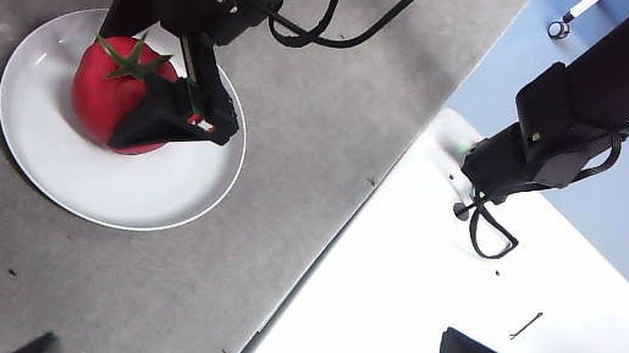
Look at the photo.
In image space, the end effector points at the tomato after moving up.
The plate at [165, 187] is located 0.319 m from the end effector's fingertips.
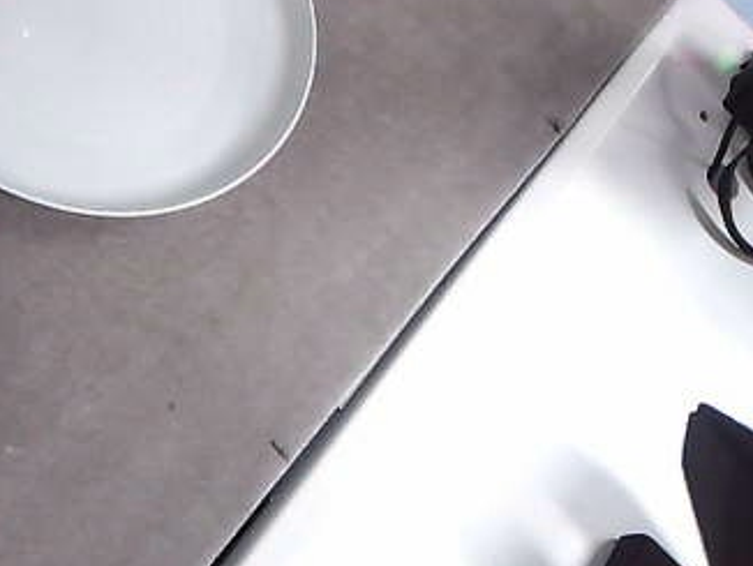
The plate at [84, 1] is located 0.346 m from the end effector's fingertips.
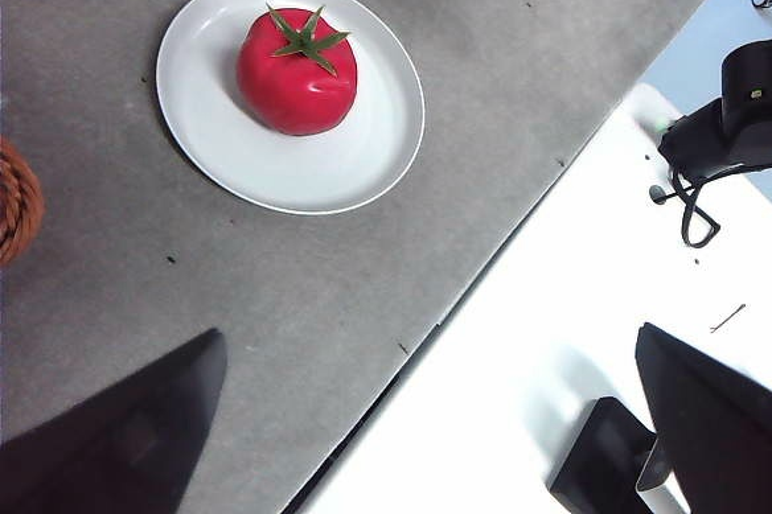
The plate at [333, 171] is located 0.318 m from the end effector's fingertips.
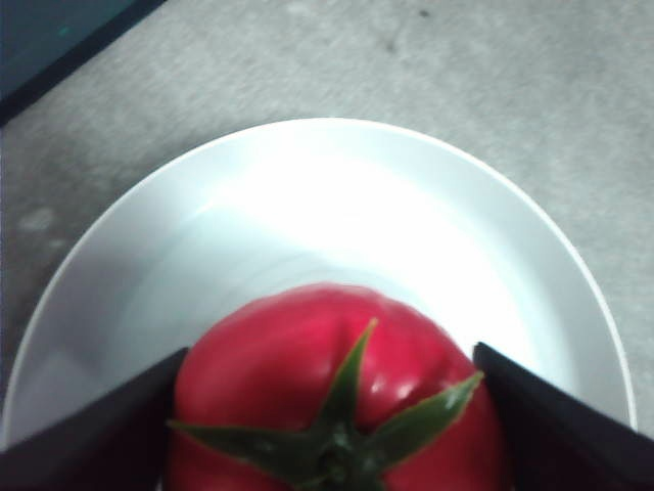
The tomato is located 0.033 m from the end effector's fingertips.
